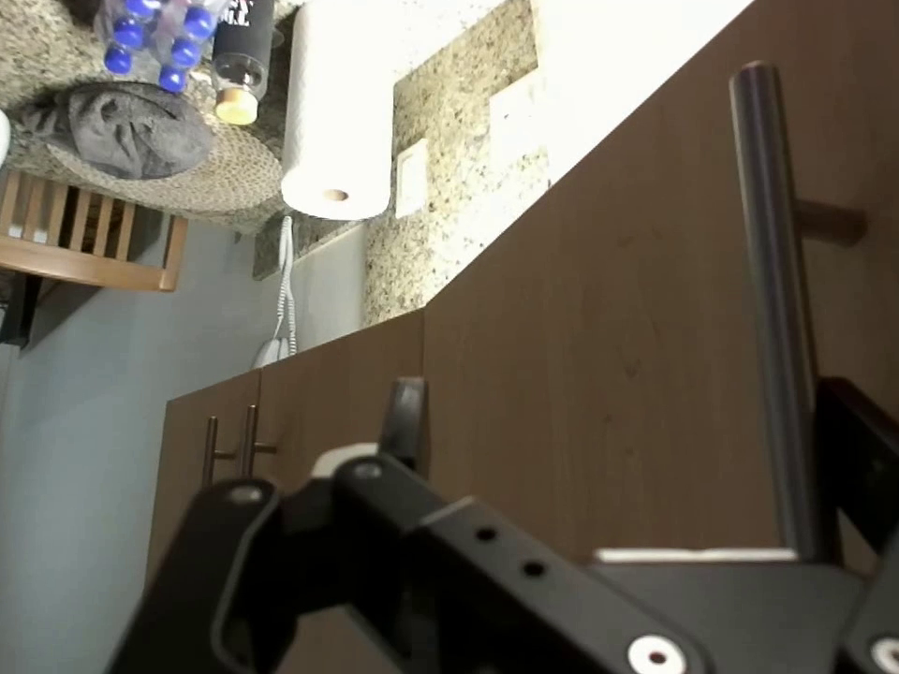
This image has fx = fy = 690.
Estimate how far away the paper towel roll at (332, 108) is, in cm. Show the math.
Real size ≈ 15.1 cm
Edges: (288, 107), (393, 111)
Size in pixels = √((393 − 288)² + (111 − 107)²) = 105 px
Depth = focal length × real size ÷ size in pixels = 690 × 15.1 ÷ 105 = 99.2 cm
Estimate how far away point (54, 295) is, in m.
3.066
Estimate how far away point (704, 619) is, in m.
0.085
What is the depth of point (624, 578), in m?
0.091
